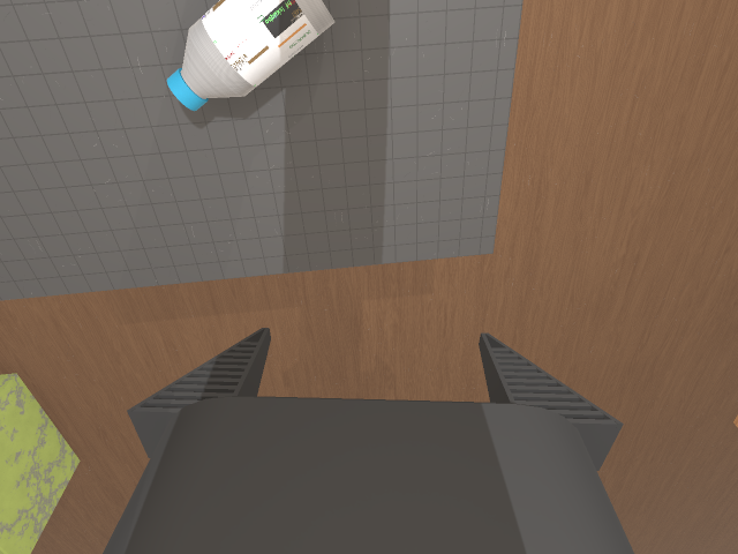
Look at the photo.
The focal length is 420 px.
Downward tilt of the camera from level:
57 degrees
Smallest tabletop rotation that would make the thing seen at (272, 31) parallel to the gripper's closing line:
35 degrees
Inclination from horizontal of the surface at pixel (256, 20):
7 degrees
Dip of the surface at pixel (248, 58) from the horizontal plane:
22 degrees
